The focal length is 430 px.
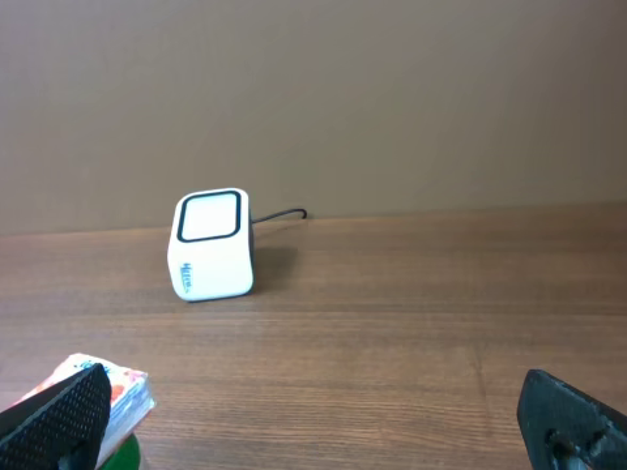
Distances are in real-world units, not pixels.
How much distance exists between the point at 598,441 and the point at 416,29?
525mm

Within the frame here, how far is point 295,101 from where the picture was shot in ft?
1.856

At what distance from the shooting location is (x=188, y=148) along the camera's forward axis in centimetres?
61.8

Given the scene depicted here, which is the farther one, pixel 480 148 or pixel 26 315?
pixel 480 148

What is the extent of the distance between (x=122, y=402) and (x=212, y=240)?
26.1cm

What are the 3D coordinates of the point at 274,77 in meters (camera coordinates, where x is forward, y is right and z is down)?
(0.554, -0.050, -0.207)

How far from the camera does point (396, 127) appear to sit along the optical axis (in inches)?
22.24

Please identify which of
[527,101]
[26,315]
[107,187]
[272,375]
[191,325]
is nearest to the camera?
[272,375]

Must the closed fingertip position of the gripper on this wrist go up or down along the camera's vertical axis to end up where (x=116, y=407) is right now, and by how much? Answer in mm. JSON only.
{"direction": "down", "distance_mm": 51}

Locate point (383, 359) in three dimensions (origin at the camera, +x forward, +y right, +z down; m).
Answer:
(0.357, 0.059, 0.105)

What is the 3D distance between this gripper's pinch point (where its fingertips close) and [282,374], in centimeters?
27.5

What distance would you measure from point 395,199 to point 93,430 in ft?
1.838

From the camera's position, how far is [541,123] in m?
0.539

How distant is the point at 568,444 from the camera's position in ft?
0.252

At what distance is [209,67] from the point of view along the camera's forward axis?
1.833ft

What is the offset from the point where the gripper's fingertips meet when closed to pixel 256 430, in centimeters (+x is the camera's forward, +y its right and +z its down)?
(21.3, -4.1, 10.8)

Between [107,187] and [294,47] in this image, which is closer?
[294,47]

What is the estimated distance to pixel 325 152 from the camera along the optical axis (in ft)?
1.950

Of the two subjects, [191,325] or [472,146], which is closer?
[191,325]

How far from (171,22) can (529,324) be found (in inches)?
21.19

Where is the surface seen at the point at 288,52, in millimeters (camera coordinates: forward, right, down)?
(538, -32, -232)

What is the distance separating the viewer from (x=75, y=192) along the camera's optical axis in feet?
2.218

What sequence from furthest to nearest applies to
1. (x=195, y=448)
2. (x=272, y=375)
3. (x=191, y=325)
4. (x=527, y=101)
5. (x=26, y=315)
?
(x=527, y=101), (x=26, y=315), (x=191, y=325), (x=272, y=375), (x=195, y=448)

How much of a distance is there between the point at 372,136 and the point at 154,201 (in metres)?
0.352

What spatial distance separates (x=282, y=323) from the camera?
419 millimetres

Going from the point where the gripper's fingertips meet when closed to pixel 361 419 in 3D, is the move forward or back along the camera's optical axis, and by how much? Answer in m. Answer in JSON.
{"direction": "forward", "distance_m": 0.211}

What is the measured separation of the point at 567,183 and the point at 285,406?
48.8 cm
